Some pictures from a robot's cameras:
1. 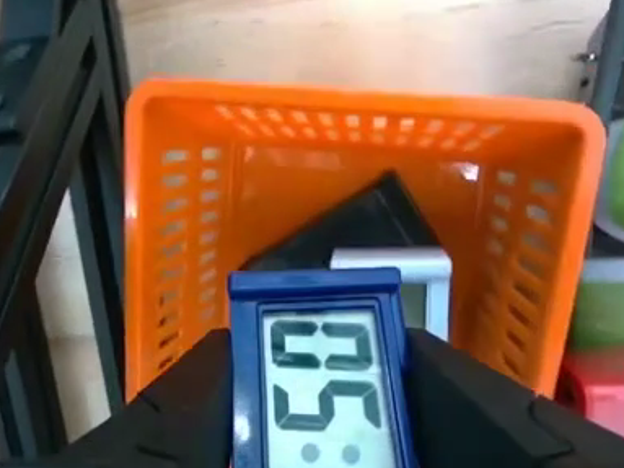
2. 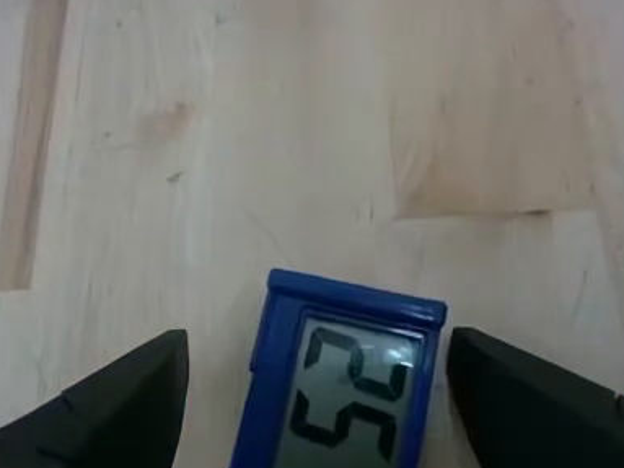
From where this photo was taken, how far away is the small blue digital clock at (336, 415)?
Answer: roughly 3.5 inches
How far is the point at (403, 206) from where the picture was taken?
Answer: roughly 4.7 inches
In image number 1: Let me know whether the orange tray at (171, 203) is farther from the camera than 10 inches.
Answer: no
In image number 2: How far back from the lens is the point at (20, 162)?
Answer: roughly 5.1 inches
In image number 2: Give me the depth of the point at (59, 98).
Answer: roughly 5.3 inches
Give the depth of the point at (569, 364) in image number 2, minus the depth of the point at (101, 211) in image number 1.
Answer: -3.1 inches
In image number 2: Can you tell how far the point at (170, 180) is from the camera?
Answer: roughly 4.9 inches
